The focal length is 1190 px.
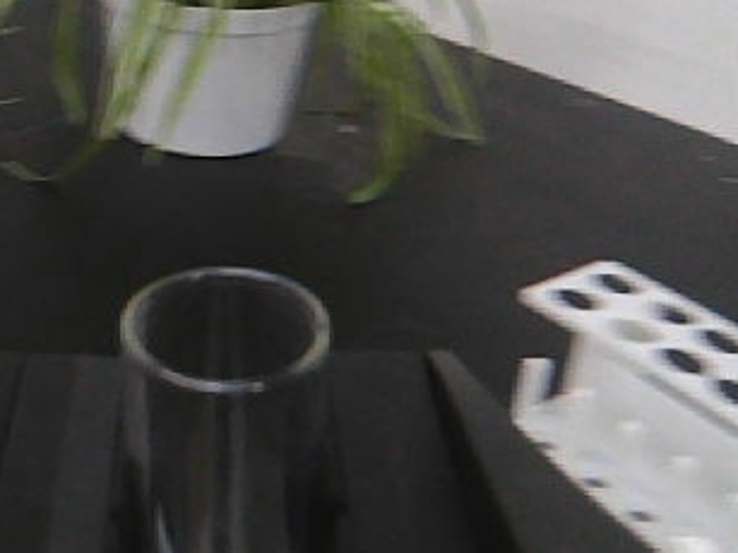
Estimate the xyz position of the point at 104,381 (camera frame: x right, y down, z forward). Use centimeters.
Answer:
(-2.5, 1.0, 11.2)

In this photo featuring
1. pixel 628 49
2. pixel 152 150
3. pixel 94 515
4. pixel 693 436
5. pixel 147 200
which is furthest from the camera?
pixel 628 49

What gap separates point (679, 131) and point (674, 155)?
62 millimetres

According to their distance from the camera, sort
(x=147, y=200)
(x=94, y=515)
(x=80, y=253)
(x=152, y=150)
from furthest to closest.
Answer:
(x=152, y=150) > (x=147, y=200) > (x=80, y=253) > (x=94, y=515)

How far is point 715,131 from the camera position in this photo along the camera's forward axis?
3.734ft

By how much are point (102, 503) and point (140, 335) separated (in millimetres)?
17

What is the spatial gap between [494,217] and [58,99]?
37.7cm

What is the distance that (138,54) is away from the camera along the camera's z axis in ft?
2.435

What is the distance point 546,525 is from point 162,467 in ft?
0.100

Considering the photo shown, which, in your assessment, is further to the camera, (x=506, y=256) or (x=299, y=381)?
(x=506, y=256)

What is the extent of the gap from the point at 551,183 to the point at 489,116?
5.27 inches

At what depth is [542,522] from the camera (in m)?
0.088

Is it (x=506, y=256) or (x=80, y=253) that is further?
(x=506, y=256)

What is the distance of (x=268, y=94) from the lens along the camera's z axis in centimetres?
92.4

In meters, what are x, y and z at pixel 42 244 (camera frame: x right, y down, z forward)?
(-0.218, -0.020, 0.777)

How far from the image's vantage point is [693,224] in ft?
3.143

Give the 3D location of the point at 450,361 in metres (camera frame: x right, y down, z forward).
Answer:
(0.007, 0.008, 0.114)

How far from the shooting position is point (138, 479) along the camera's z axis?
10.0cm

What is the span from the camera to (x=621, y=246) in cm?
90.8

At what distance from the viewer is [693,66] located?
112.6 centimetres

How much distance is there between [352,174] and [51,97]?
0.886 feet

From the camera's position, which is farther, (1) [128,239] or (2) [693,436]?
(1) [128,239]

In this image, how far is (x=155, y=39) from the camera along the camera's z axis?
750 millimetres
